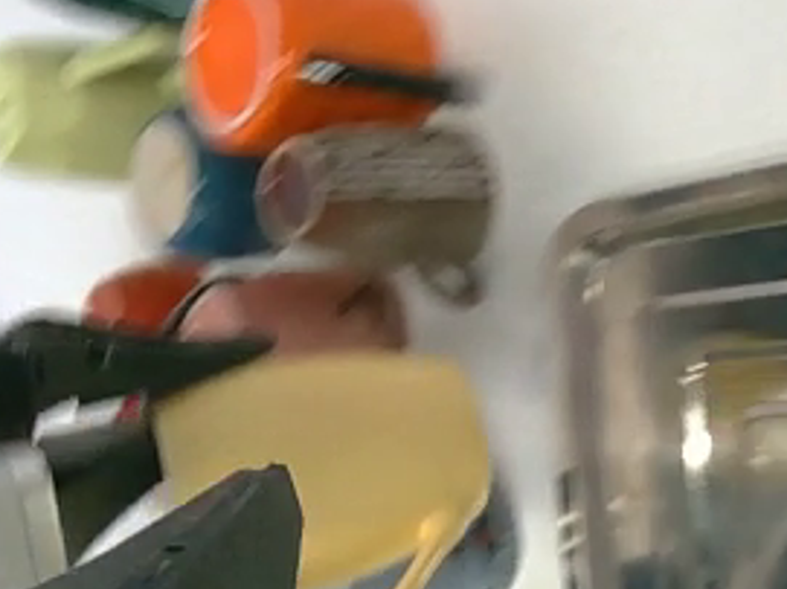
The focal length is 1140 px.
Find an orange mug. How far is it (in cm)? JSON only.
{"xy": [297, 50], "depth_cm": 46.9}
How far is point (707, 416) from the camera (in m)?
0.433
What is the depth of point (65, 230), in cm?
79.6
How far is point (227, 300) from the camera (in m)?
0.499
